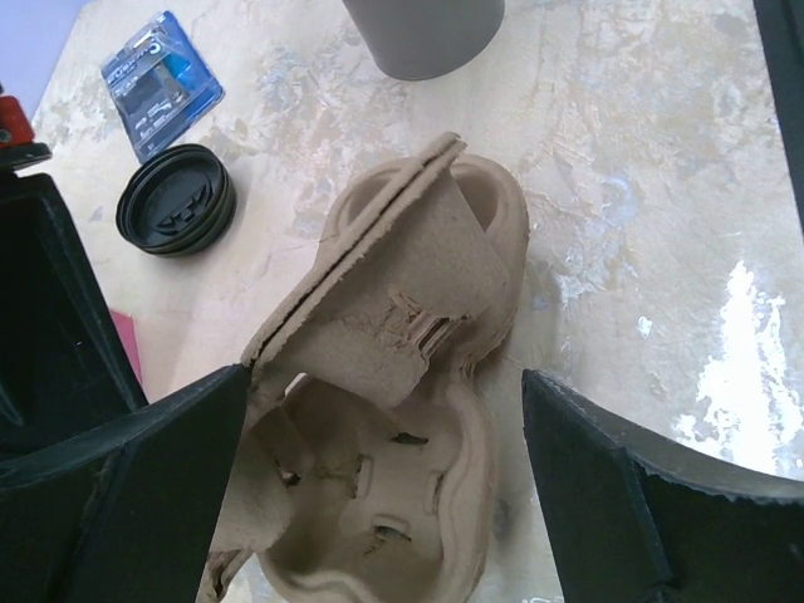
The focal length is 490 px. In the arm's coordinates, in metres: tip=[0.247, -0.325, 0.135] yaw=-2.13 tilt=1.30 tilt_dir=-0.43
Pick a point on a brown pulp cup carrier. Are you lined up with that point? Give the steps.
Brown pulp cup carrier: pixel (364, 478)
Where the gripper would land if lowered vertically: (453, 423)
Offset right in the image ≈ -0.060 m
Offset up in the image ≈ -0.017 m
Image right, in the arm's axes = (cos(yaw), sin(yaw)) = (cos(-2.13), sin(-2.13)) = (-0.531, -0.848)
Image up, in the arm's axes = (-sin(yaw), cos(yaw)) = (0.848, -0.531)
Move = offset right × image right + offset up × image up = -0.060 × (-0.531, -0.848) + (-0.017) × (0.848, -0.531) = (0.017, 0.060) m
New position = tip + move = (0.247, -0.325) + (0.017, 0.060) = (0.264, -0.265) m
Distance to move = √(0.017² + 0.060²) = 0.062 m
Lined up (within 0.02 m)? 0.062 ≥ 0.02, so no
